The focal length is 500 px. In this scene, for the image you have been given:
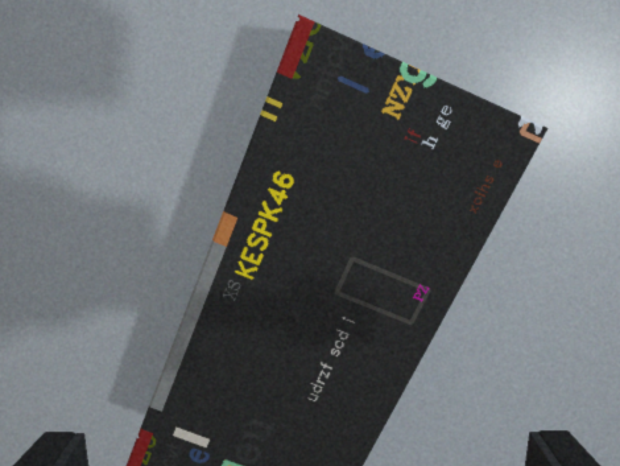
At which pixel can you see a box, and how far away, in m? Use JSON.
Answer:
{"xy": [327, 268], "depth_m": 0.146}

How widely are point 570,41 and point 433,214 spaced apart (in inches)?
3.32

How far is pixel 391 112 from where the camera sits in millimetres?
133

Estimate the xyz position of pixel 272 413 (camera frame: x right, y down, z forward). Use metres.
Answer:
(-0.012, 0.058, 0.161)

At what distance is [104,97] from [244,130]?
1.99 inches

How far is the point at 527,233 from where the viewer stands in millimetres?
187

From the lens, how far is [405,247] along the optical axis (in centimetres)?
14.4

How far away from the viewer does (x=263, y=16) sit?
0.17m

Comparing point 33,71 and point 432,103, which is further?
point 33,71

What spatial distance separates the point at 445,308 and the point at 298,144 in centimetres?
6.5

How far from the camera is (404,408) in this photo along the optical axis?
0.691 feet

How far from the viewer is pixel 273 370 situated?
0.16 meters

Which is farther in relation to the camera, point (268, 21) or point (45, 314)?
point (45, 314)

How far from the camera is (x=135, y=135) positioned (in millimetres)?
183

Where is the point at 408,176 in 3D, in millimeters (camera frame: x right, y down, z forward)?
(27, -16, 138)

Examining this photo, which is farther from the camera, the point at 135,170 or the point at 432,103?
the point at 135,170

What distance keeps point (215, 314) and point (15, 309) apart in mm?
104

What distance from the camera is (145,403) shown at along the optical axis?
0.21m
